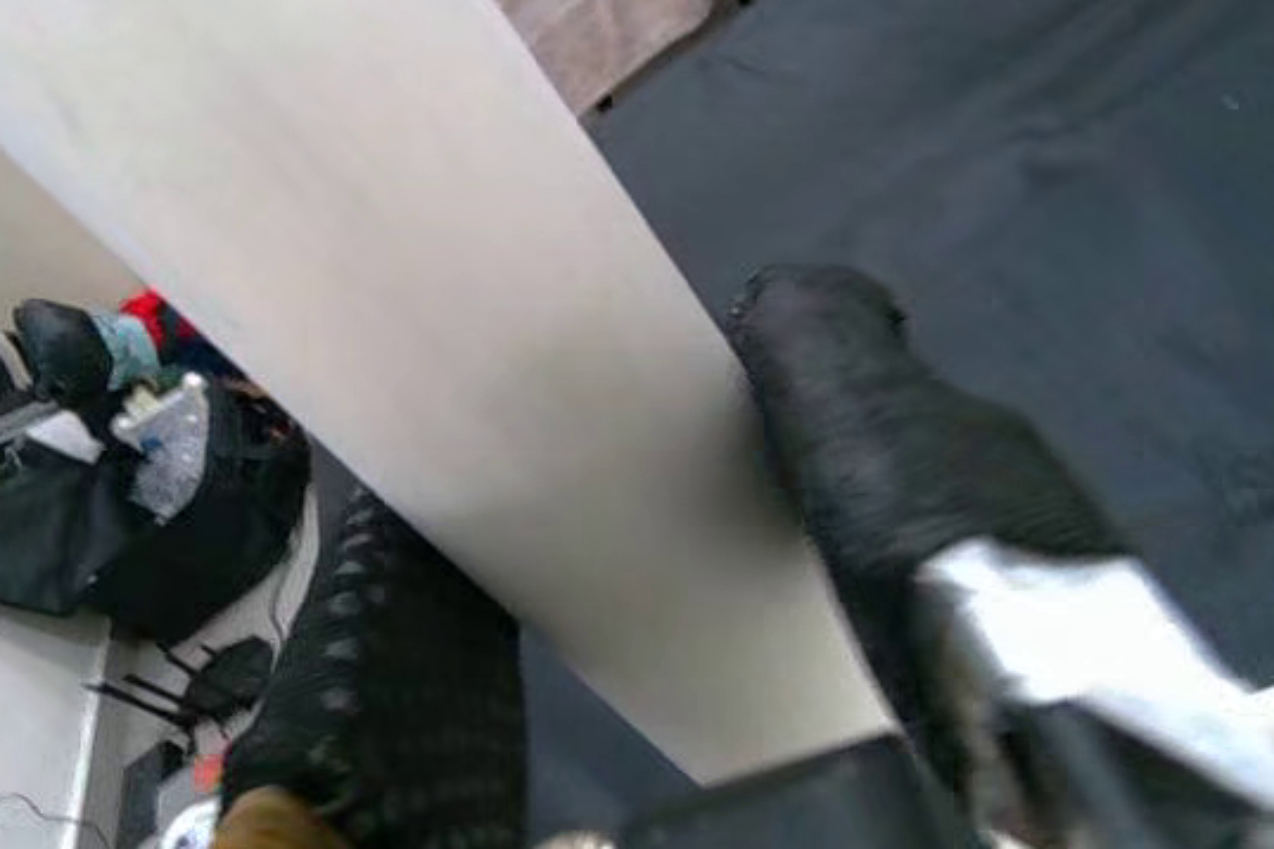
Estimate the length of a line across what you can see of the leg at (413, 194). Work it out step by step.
True size ~ 2.7 cm
Edges: (253, 373), (535, 60)
Apparent size = sqrt((535 - 253)**2 + (373 - 60)**2) = 421 px
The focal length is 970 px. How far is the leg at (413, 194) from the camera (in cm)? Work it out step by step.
Depth = focal length * true size / apparent size = 970 * 2.7 / 421 = 6.2 cm
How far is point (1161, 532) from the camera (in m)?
0.272
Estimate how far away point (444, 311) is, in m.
0.063
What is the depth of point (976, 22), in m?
0.550
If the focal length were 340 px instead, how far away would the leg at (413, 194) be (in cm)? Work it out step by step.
Depth = focal length * true size / apparent size = 340 * 2.7 / 421 = 2.2 cm
